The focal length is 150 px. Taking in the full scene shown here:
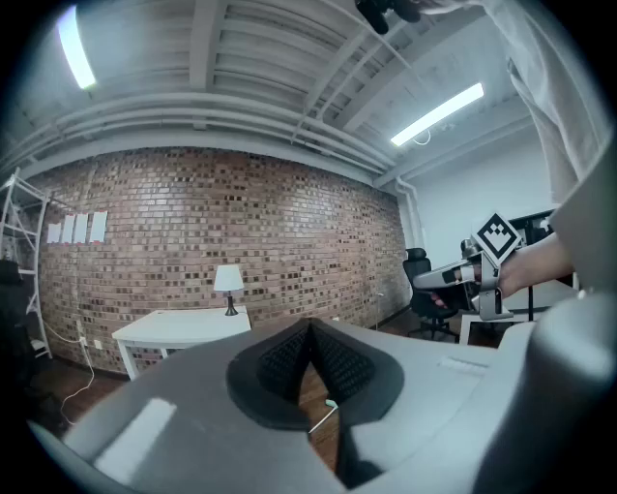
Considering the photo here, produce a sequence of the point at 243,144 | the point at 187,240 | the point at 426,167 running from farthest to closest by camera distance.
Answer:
the point at 426,167 > the point at 243,144 > the point at 187,240

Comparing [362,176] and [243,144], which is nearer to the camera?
[243,144]

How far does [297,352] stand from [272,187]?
1.674 metres

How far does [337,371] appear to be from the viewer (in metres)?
0.070

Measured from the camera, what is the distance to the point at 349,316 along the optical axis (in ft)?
5.802

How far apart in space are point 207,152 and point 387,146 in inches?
109.90

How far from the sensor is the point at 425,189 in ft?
7.364

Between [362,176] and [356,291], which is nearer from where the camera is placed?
[356,291]

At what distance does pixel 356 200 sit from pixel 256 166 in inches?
59.94

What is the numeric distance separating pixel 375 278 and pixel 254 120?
256.7 cm

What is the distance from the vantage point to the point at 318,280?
1.634 meters

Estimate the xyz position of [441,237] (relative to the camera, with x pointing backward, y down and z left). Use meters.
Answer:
(-2.040, -0.162, -2.335)

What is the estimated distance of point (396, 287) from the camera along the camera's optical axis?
238.8cm

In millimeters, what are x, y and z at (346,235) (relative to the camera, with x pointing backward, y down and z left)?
(-1948, -152, -521)

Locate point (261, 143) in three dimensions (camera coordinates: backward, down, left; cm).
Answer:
(-154.5, -128.2, 58.1)

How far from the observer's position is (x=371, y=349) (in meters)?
0.061

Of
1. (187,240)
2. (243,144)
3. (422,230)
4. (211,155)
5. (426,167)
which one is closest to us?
(187,240)

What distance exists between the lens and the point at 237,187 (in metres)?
1.351

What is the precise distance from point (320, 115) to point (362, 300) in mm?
2377

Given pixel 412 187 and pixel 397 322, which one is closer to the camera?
pixel 397 322

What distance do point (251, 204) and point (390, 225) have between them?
2438 millimetres

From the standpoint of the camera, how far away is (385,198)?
8.775 feet

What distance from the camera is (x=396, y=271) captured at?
2.432 metres
